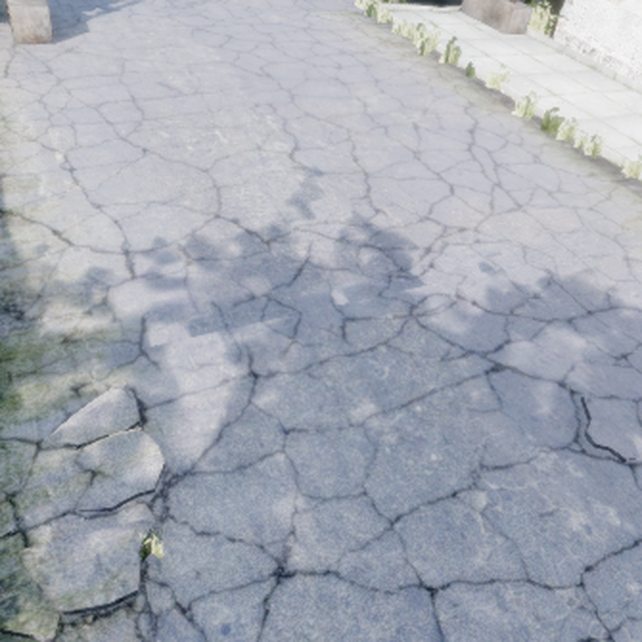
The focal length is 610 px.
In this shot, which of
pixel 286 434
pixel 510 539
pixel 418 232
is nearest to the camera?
pixel 510 539

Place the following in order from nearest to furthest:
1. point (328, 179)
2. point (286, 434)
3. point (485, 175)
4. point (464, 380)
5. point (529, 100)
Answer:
point (286, 434), point (464, 380), point (328, 179), point (485, 175), point (529, 100)

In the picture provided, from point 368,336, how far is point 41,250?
321 centimetres

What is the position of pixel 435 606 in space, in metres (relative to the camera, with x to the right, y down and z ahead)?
(0.69, 1.69, 3.82)

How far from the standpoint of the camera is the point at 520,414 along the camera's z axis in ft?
16.5

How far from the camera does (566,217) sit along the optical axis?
7522mm

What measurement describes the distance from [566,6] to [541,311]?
9910 millimetres

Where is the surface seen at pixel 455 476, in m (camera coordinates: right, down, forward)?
(0.97, 1.10, 4.52)

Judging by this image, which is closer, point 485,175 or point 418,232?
point 418,232

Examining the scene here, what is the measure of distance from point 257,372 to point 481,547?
2.08 metres

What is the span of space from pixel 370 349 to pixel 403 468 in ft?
3.91

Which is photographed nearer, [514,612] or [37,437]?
[514,612]

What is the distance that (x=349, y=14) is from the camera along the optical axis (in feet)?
42.9

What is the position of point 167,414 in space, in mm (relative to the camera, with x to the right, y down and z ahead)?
(-1130, 675, 4602)

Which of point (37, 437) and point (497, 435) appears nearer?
point (37, 437)

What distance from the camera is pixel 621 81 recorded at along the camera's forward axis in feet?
38.5

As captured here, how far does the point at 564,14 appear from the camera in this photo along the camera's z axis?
12779 mm

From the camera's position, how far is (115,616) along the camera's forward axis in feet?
11.7

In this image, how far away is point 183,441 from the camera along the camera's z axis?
14.6ft

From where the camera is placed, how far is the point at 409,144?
8.52 meters

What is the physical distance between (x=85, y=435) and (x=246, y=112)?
579 cm

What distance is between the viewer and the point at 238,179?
723 cm

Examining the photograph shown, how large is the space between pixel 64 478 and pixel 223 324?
1.80 meters
